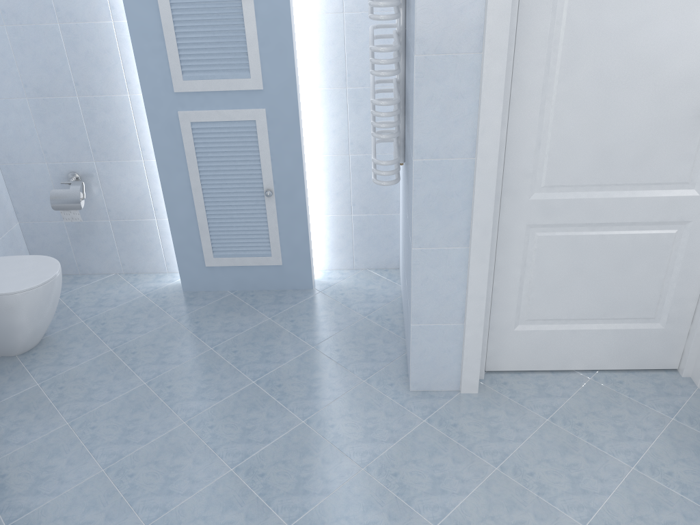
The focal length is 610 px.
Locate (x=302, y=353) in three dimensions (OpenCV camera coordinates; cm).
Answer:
(-22, 41, 274)

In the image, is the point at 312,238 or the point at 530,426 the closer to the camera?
the point at 530,426

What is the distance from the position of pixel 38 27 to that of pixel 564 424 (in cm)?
286

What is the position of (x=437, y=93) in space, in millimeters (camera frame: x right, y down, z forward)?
(272, -526, 1892)

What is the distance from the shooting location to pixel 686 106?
6.58 feet

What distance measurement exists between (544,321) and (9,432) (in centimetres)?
217

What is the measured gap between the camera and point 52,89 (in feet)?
9.60

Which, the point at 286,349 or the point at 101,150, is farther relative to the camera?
the point at 101,150

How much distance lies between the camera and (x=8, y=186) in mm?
3188

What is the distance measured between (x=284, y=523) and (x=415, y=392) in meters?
0.77

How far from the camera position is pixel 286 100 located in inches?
107

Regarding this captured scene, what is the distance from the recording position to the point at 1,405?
2.52 m

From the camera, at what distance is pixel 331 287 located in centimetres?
322

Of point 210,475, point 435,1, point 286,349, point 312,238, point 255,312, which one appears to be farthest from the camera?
point 312,238

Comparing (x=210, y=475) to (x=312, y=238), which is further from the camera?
(x=312, y=238)

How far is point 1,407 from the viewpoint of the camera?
8.22 feet

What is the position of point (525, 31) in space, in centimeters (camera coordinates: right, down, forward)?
(55, -72, 190)

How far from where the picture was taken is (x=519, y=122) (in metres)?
2.04

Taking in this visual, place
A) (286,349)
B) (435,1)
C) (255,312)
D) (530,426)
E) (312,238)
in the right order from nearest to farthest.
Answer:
(435,1) → (530,426) → (286,349) → (255,312) → (312,238)

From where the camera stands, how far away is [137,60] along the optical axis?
2.65 metres

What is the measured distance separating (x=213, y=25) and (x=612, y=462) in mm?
2317

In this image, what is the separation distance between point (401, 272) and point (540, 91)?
131 centimetres

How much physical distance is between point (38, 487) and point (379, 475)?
1204mm
